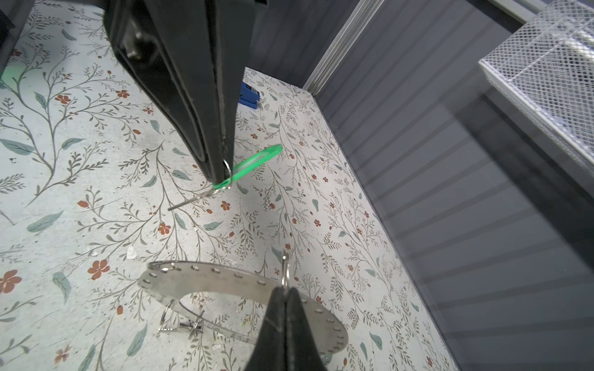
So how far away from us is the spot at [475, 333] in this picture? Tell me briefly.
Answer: Its depth is about 45.0 cm.
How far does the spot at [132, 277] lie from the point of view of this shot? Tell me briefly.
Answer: That's 23.8 cm.
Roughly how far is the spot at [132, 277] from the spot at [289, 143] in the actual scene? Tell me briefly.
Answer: They're about 41.4 cm apart.
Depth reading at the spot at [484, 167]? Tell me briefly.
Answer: Its depth is about 44.9 cm.
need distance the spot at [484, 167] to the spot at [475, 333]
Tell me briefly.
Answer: 33.6 cm or so.
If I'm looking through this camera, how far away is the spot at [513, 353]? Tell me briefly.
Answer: 40.5 cm.
